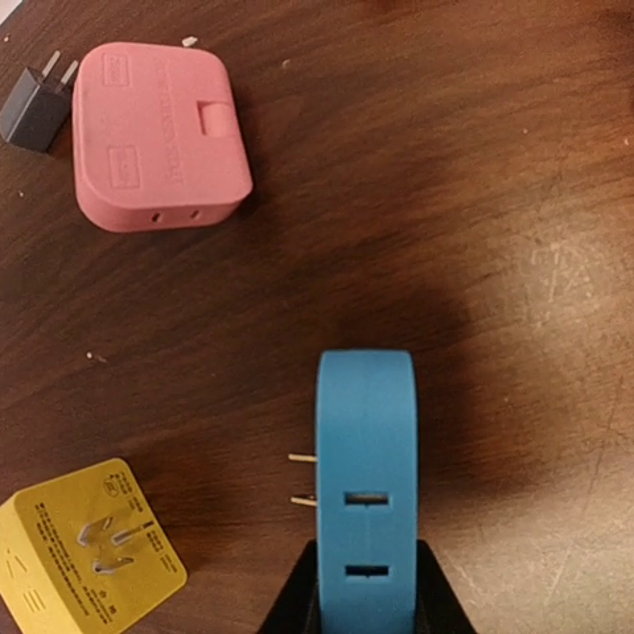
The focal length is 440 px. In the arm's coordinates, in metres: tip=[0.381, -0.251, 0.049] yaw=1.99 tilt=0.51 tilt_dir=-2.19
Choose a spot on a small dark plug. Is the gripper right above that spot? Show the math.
Small dark plug: at (36, 111)
Spot straight below the gripper: (367, 560)
Gap right in the picture ≈ -0.171 m
Gap up in the picture ≈ 0.159 m
Picture right, in the arm's axes = (cos(yaw), sin(yaw)) = (cos(1.99), sin(1.99)) = (-0.407, 0.913)
Picture up, in the arm's axes = (-sin(yaw), cos(yaw)) = (-0.913, -0.407)
Move = gap right × picture right + gap up × picture up = -0.171 × (-0.407, 0.913) + 0.159 × (-0.913, -0.407) = (-0.076, -0.221) m
Target = tip + move = (0.381, -0.251) + (-0.076, -0.221) = (0.305, -0.472) m
Distance to move = √((-0.076)² + (-0.221)²) = 0.234 m
Lined up (within 0.02 m)? 0.234 ≥ 0.02, so no
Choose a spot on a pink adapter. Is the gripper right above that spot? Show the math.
Pink adapter: at (159, 151)
Spot straight below the gripper: (367, 560)
Gap right in the picture ≈ -0.064 m
Gap up in the picture ≈ 0.106 m
Picture right, in the arm's axes = (cos(yaw), sin(yaw)) = (cos(1.99), sin(1.99)) = (-0.407, 0.913)
Picture up, in the arm's axes = (-sin(yaw), cos(yaw)) = (-0.913, -0.407)
Move = gap right × picture right + gap up × picture up = -0.064 × (-0.407, 0.913) + 0.106 × (-0.913, -0.407) = (-0.071, -0.102) m
Target = tip + move = (0.381, -0.251) + (-0.071, -0.102) = (0.310, -0.353) m
Distance to move = √((-0.071)² + (-0.102)²) = 0.124 m
Lined up (within 0.02 m)? 0.124 ≥ 0.02, so no
